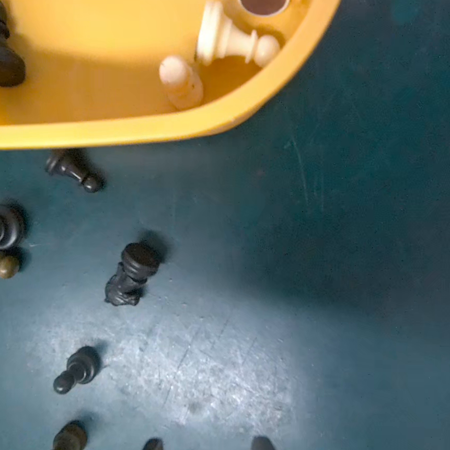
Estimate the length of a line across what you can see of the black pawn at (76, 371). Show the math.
Physical span ~ 2.6 cm
Opposite edges: (57, 392), (96, 352)
Span in the image = sqrt((96 - 57)**2 + (392 - 352)**2) = 56 px
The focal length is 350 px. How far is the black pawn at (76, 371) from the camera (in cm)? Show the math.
Distance from the camera = focal length * physical span / span in the image = 350 * 2.6 / 56 = 16.2 cm
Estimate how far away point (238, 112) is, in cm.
9.3
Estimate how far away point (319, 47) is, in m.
0.15
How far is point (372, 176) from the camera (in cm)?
15.4
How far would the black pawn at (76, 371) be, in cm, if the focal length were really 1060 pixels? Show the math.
Distance from the camera = focal length * physical span / span in the image = 1060 * 2.6 / 56 = 49.2 cm
